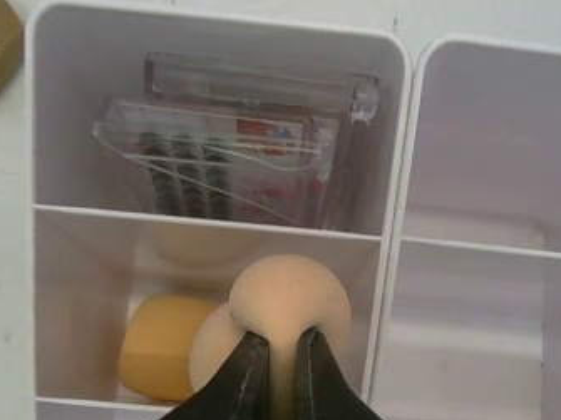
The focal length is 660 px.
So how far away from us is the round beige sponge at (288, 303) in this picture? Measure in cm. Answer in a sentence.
The round beige sponge at (288, 303) lies at roughly 14.4 cm from the camera.
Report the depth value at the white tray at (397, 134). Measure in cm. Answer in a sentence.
The distance between the lens and the white tray at (397, 134) is 16.7 cm.
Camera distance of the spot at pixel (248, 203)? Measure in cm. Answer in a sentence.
The camera is separated from the spot at pixel (248, 203) by 20.8 cm.
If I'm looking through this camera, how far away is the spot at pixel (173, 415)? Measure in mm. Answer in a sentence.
Looking through the camera, the spot at pixel (173, 415) is about 94 mm away.
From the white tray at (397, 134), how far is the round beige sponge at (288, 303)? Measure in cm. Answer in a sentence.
The round beige sponge at (288, 303) lies at a distance from the white tray at (397, 134) of about 5.4 cm.
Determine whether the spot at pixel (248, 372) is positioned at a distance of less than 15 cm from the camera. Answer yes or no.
yes
